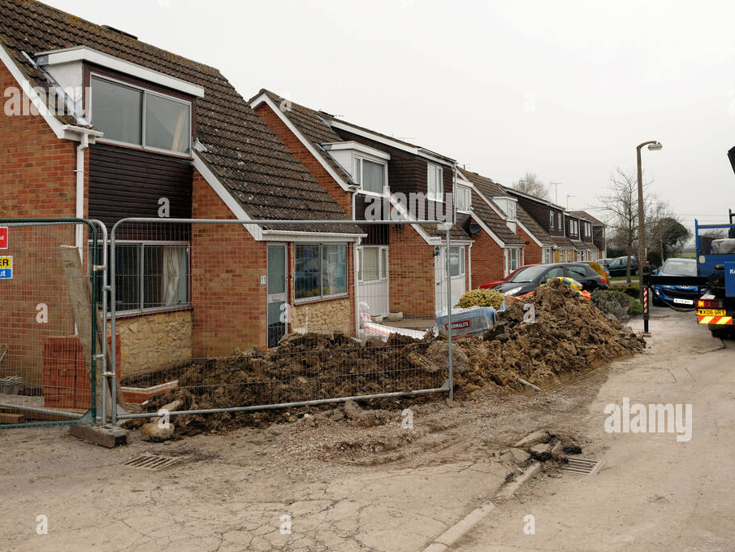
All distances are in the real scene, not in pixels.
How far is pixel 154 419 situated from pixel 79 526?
8.33 ft

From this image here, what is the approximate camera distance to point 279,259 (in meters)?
13.0

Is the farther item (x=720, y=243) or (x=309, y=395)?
(x=720, y=243)

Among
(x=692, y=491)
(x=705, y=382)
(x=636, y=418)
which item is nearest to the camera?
(x=692, y=491)

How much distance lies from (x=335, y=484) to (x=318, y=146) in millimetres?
15715

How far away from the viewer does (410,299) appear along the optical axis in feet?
73.9

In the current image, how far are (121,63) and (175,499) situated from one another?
8139mm

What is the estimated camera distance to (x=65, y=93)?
414 inches

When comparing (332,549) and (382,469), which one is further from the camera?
(382,469)

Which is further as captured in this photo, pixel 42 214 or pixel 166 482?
pixel 42 214

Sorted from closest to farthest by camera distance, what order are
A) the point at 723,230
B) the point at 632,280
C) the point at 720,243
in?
the point at 720,243
the point at 723,230
the point at 632,280

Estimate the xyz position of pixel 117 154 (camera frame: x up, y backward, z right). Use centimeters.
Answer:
(206, -1108, -422)

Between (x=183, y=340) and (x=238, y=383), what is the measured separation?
4069 millimetres

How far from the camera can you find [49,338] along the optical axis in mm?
8054

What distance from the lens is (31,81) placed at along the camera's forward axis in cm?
1021

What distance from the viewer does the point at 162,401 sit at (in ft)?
26.3

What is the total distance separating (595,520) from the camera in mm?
4991

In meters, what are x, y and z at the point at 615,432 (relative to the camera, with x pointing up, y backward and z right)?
(-1.86, -7.58, 2.97)

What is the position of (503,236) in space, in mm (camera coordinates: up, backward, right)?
(1970, -31937, 6910)

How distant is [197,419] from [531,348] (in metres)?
5.95

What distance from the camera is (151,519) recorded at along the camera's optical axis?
17.2 ft

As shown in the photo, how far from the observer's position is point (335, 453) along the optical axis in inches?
269

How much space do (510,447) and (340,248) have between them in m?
9.18
